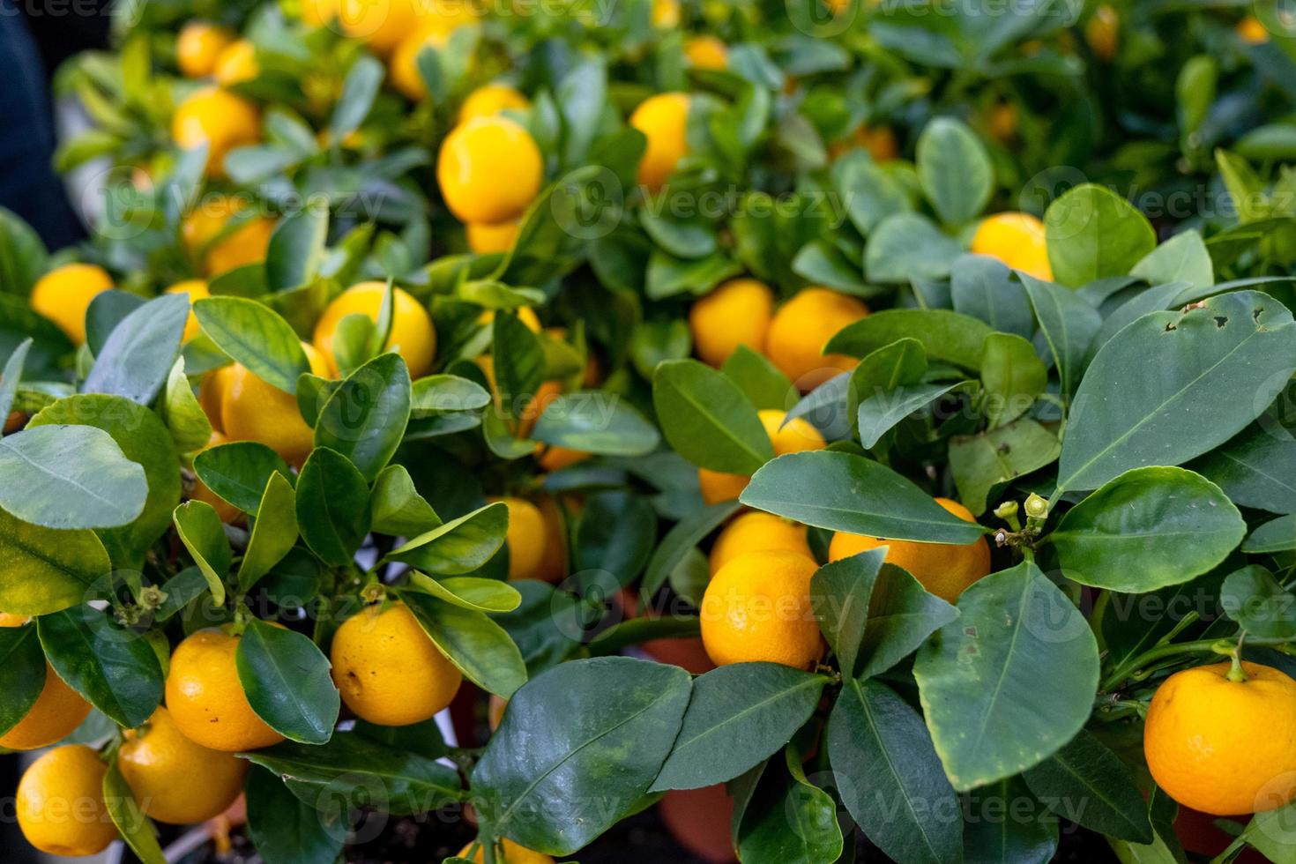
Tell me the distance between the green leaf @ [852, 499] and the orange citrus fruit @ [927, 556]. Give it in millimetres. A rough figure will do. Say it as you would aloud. twenty-seven millimetres
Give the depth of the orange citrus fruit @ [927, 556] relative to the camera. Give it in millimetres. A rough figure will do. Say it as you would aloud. three hundred seventy-four millimetres
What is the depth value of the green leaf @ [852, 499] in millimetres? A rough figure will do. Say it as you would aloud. three hundred sixty-three millimetres
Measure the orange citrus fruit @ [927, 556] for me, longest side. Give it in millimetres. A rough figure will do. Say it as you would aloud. forty-one millimetres
